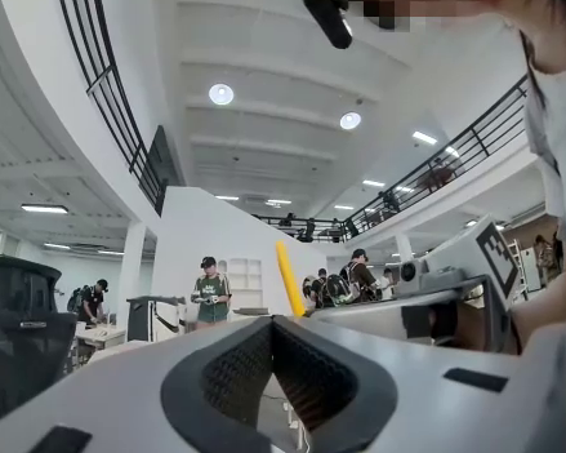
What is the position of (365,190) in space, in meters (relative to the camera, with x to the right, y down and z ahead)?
(2.874, -1.255, 6.463)

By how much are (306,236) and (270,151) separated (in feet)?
9.451

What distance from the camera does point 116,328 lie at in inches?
82.77

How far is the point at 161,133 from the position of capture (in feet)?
12.780

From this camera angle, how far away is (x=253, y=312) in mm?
3450

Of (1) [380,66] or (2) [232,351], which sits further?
(1) [380,66]

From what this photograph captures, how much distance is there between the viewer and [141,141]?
9.212 feet

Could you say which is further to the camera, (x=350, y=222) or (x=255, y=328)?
(x=350, y=222)

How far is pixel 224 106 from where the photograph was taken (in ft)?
13.659

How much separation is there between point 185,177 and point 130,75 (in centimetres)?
340.9

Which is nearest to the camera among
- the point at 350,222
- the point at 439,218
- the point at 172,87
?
the point at 172,87

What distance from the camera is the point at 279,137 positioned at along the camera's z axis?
5.159 m

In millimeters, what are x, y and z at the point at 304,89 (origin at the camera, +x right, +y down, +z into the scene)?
(538, -3173, 3971)

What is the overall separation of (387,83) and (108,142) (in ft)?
18.329

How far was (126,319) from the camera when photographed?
222.8 cm

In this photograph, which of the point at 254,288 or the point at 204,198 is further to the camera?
the point at 204,198

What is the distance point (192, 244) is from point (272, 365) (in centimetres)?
411.8

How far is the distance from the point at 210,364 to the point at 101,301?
4454mm

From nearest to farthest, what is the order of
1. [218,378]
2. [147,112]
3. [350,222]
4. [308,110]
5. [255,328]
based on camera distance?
[218,378] → [255,328] → [147,112] → [308,110] → [350,222]

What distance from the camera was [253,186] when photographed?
21.888 ft

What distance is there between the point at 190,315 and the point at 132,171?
2.669 meters

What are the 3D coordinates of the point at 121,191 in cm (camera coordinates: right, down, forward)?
(-223.0, -49.2, 218.7)

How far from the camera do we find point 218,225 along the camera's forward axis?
13.457 feet
